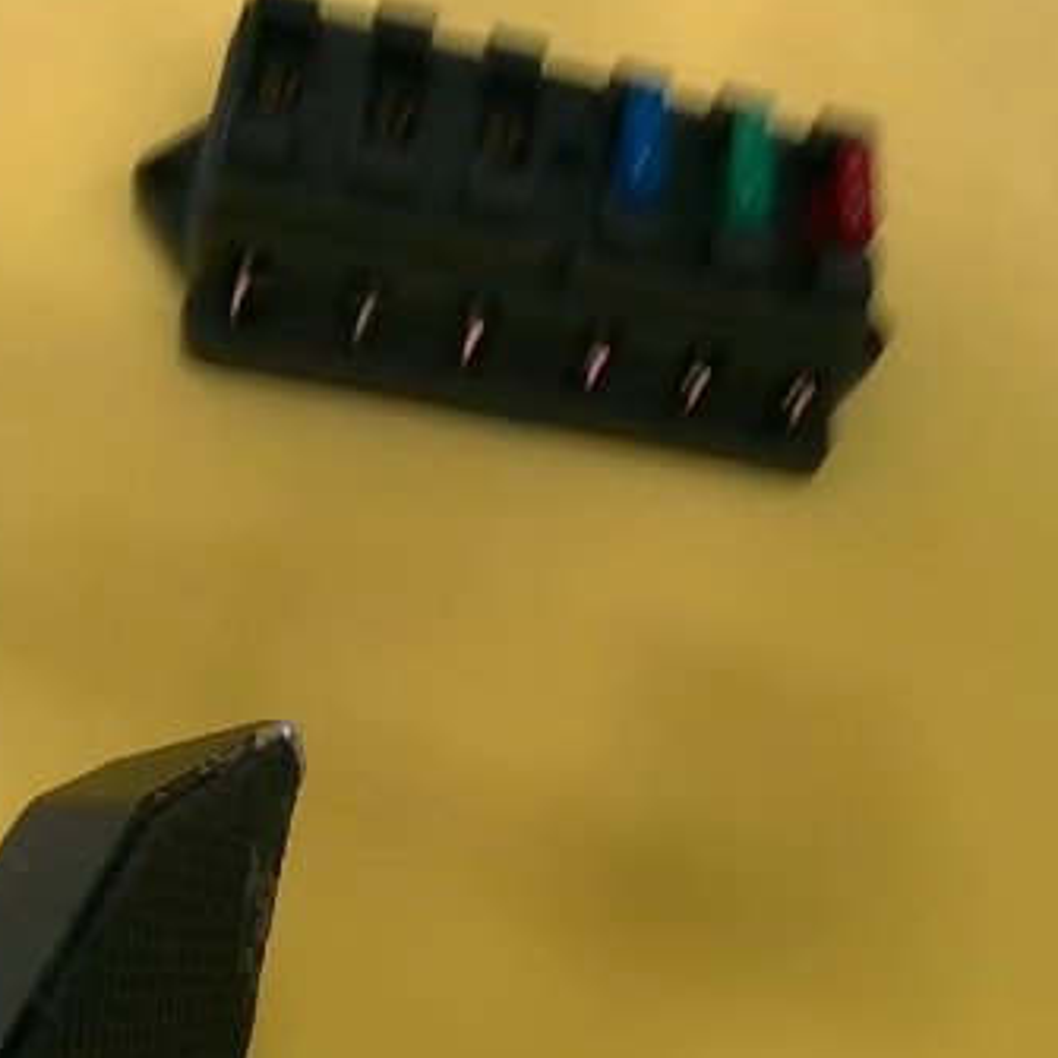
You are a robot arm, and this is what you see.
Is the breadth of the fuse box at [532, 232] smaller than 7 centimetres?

yep

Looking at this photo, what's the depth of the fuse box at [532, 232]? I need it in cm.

15.6 centimetres

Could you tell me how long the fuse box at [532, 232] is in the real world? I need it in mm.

97 millimetres

